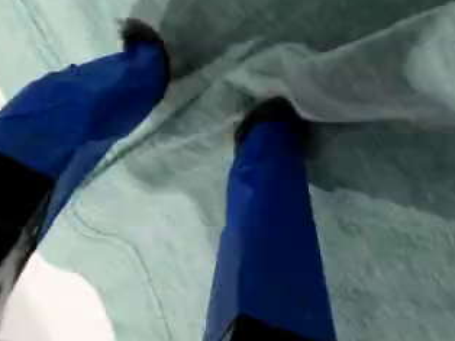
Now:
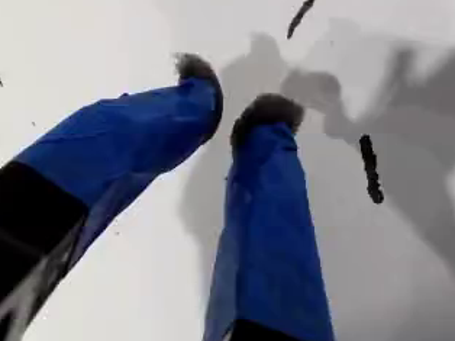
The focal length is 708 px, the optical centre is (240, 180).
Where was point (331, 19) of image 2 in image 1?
out of view
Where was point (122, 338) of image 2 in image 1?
out of view
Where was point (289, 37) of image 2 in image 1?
out of view
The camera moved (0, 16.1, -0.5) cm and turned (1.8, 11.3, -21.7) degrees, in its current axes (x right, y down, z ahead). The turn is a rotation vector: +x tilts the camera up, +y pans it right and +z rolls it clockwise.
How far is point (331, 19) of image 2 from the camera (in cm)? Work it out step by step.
Same point in image 1: out of view, so can't triangulate
Depth: about 17.9 cm
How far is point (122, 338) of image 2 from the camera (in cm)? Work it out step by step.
Same point in image 1: out of view, so can't triangulate
Depth: about 23.2 cm
